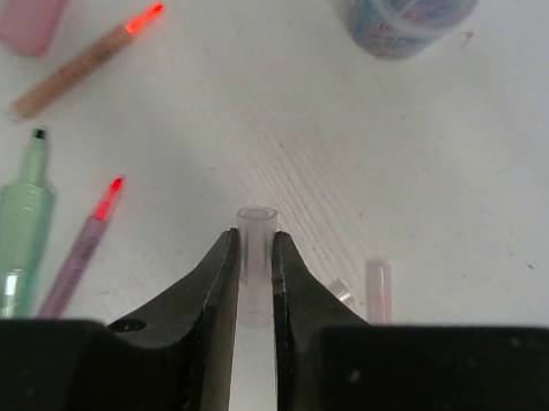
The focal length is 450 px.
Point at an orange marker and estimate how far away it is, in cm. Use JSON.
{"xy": [120, 36], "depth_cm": 25.5}
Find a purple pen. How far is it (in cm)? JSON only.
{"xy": [93, 231], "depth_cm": 25.4}
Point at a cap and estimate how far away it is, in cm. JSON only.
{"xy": [30, 15], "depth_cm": 24.7}
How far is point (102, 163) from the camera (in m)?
0.261
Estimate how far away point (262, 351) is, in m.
0.270
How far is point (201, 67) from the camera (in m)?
0.267
